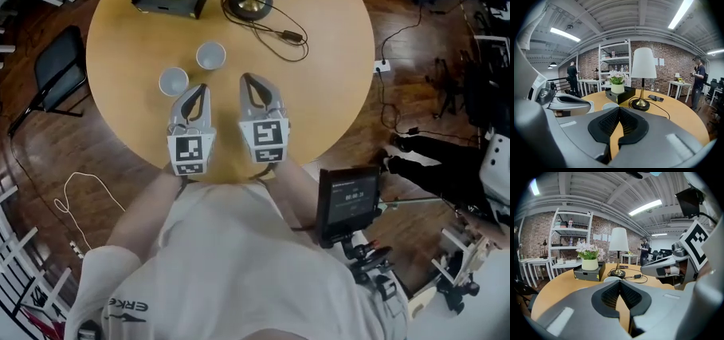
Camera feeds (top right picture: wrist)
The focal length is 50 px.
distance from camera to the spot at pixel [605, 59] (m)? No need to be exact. 1.3 m
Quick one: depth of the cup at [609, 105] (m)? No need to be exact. 0.2 m
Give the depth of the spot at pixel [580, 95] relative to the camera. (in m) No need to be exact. 2.0 m
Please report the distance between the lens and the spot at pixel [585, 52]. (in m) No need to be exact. 2.2 m
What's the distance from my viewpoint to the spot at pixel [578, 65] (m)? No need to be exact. 2.4 m
